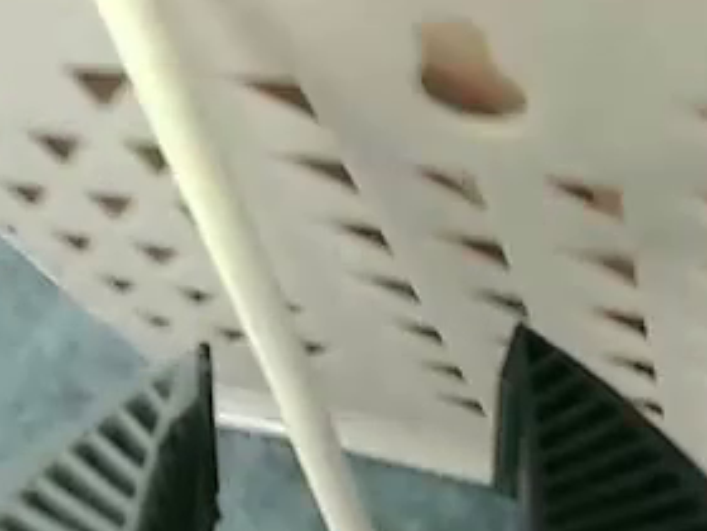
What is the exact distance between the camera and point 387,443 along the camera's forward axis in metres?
0.23

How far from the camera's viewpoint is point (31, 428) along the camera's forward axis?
26.4 centimetres

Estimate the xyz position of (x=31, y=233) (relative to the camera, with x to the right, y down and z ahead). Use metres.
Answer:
(-0.053, -0.005, 0.187)

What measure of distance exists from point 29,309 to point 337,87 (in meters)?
0.18

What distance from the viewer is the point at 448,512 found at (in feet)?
0.74

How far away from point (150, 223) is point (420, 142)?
6.0cm

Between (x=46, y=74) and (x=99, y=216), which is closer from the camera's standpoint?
(x=46, y=74)

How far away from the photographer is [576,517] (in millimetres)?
97

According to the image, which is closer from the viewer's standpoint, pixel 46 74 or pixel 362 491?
pixel 46 74

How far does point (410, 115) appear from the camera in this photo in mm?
121

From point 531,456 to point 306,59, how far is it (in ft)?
0.15

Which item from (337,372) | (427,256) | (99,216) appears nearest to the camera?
(427,256)

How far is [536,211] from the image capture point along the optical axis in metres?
0.13

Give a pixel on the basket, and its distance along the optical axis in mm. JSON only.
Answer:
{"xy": [670, 183], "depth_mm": 119}

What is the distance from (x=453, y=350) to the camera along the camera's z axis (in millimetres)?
181

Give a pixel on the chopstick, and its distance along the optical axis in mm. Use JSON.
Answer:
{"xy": [180, 87], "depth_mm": 109}

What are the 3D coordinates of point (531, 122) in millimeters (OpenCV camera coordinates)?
(18, -14, 115)

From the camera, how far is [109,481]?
0.342 feet
